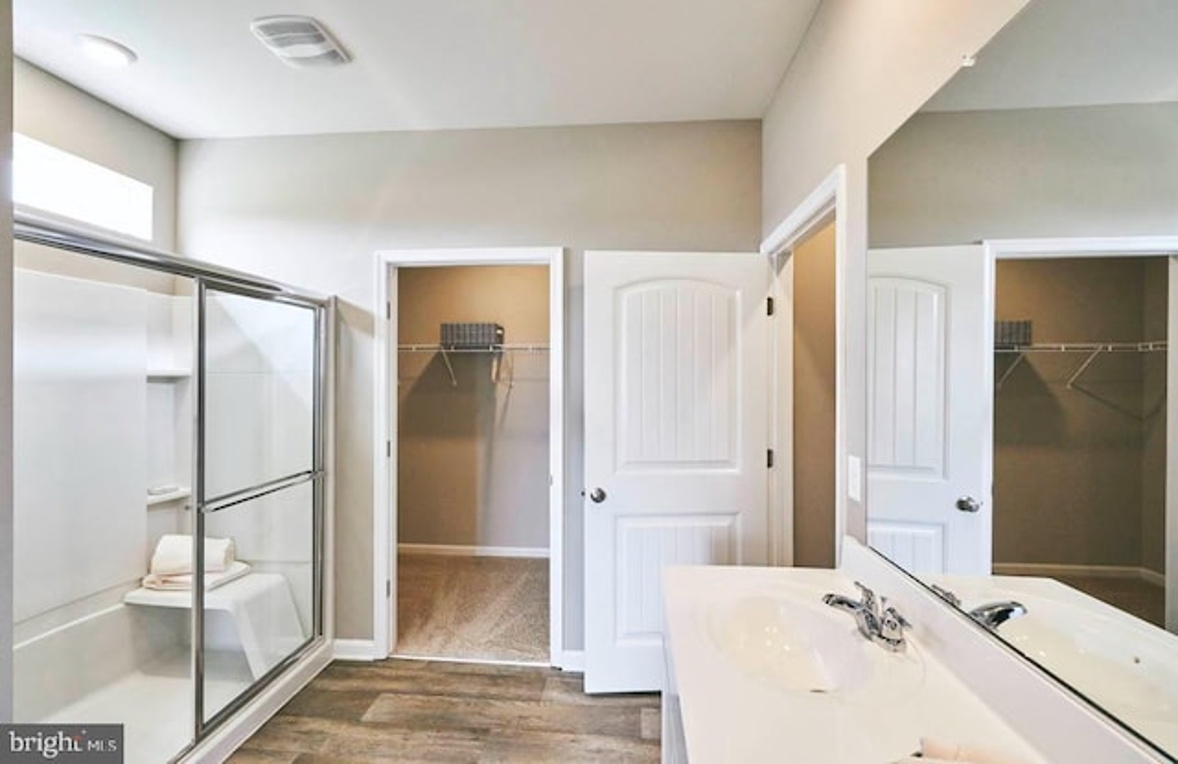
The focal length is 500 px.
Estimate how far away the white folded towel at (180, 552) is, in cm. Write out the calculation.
Opposite edges: (152, 555), (234, 555)
Actual size ≈ 36.0 cm
Apparent size = 234 - 152 = 82 px
Distance = focal length * actual size / apparent size = 500 * 36.0 / 82 = 219.5 cm
